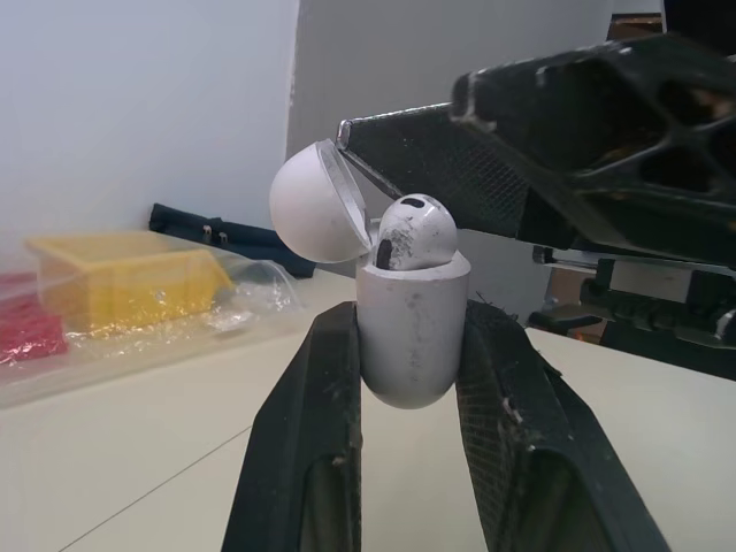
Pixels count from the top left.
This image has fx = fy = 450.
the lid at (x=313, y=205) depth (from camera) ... 79 millimeters
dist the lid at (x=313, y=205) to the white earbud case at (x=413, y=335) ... 28 millimeters
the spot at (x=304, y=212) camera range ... 80 millimeters
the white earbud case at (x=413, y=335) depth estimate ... 77 millimeters
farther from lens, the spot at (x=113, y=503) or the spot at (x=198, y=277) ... the spot at (x=198, y=277)
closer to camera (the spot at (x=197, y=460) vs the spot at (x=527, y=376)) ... the spot at (x=527, y=376)
